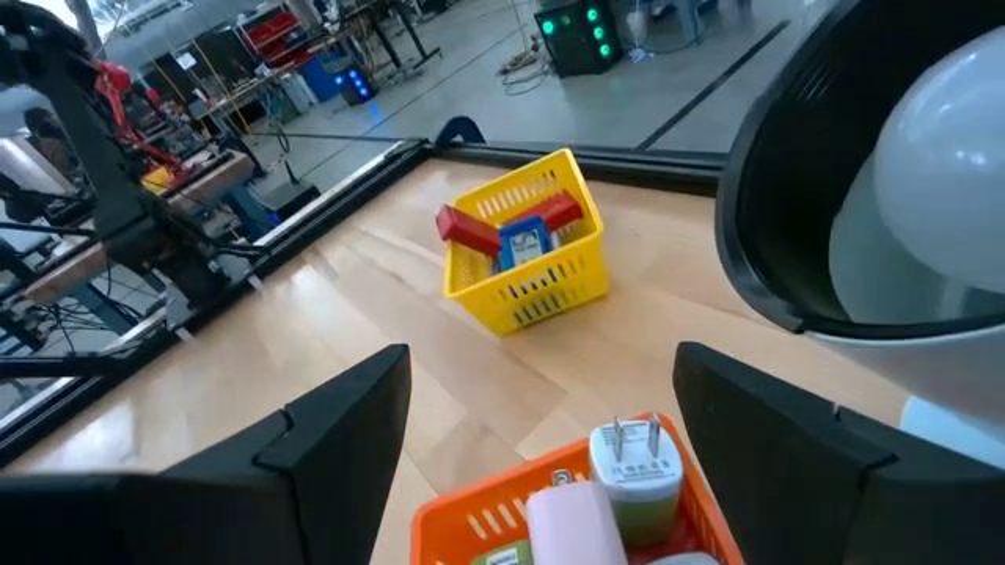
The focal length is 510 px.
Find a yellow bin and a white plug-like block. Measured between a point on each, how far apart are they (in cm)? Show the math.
Yellow bin: pixel (523, 248), depth ~ 37.3 cm
White plug-like block: pixel (632, 457), depth ~ 17.6 cm
Gap across the image ~ 8.9 cm
Depth gap = 37.3 - 17.6 = 19.7 cm
Straight-line distance = sqrt(gap across the image**2 + depth gap**2) = sqrt(8.9**2 + 19.7**2) = 21.6 cm
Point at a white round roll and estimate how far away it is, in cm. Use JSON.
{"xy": [942, 204], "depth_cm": 10.9}
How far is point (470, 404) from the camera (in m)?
0.333
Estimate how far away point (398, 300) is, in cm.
48.1
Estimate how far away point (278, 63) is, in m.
5.640
